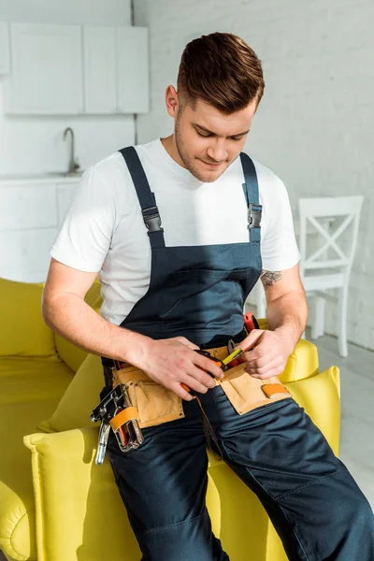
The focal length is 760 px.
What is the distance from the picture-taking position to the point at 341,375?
390cm

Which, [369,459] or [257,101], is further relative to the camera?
[369,459]

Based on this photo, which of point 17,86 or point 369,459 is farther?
point 17,86

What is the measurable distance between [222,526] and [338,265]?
277cm

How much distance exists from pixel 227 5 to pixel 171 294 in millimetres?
4240

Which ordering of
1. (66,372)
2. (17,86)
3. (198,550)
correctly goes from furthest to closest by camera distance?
1. (17,86)
2. (66,372)
3. (198,550)

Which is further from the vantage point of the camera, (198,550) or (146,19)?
(146,19)

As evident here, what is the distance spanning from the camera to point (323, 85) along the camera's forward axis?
4.55 meters

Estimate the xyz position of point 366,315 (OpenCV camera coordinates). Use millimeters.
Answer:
(1055, 206, 4453)

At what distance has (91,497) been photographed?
160cm

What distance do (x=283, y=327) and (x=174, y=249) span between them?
1.03 feet

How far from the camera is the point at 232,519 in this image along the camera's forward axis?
172cm

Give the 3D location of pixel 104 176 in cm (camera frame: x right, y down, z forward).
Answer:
(-18, -22, 163)

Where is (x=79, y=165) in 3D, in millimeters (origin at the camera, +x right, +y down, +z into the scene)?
(-941, -1007, 6680)

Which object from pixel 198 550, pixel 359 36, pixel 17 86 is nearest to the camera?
pixel 198 550

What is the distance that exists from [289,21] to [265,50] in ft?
1.03

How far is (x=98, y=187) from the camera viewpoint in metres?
1.62

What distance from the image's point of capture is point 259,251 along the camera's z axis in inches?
69.7

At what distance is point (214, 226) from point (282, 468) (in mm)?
552

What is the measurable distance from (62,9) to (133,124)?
3.80 feet

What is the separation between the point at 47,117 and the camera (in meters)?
6.43

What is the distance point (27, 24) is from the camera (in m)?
5.86

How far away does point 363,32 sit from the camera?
4.20 metres
